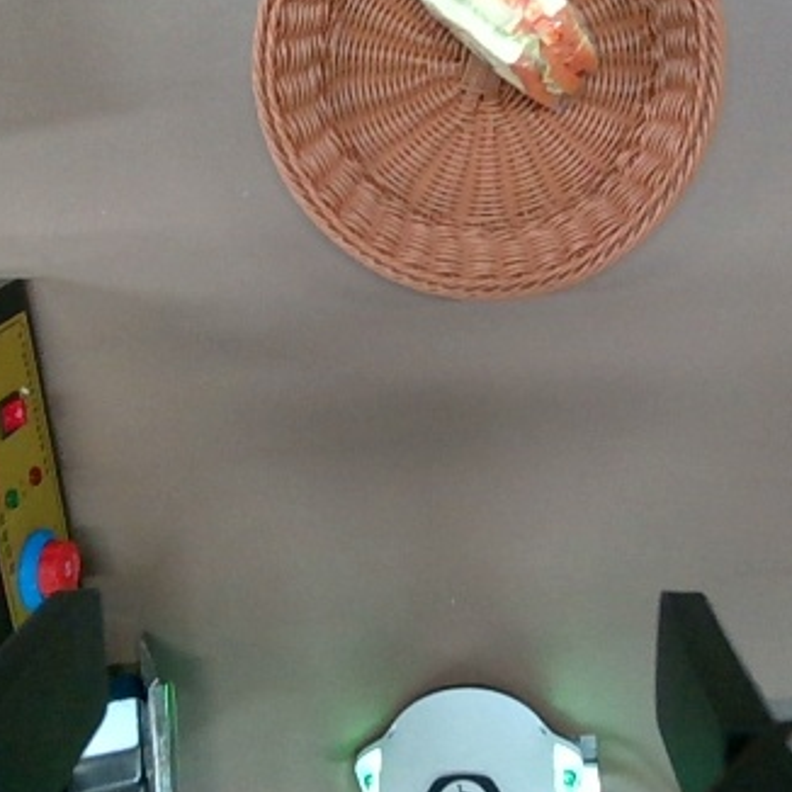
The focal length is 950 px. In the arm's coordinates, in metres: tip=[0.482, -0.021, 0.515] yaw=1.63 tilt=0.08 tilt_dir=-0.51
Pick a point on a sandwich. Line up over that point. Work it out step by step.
Sandwich: at (496, 1)
Going straight down, the gripper lands at: (468, 209)
Offset right in the image ~ 0.021 m
Offset up in the image ~ 0.130 m
Image right, in the arm's axes = (cos(yaw), sin(yaw)) = (cos(1.63), sin(1.63)) = (-0.059, 0.998)
Image up, in the arm's axes = (-sin(yaw), cos(yaw)) = (-0.998, -0.059)
Move = offset right * image right + offset up * image up = 0.021 * (-0.059, 0.998) + 0.130 * (-0.998, -0.059) = (-0.131, 0.013) m
Target = tip + move = (0.482, -0.021) + (-0.131, 0.013) = (0.351, -0.008) m
Distance to move = sqrt((-0.131)**2 + 0.013**2) = 0.132 m
Already lined up (within 0.02 m)? 0.132 >= 0.02, so no
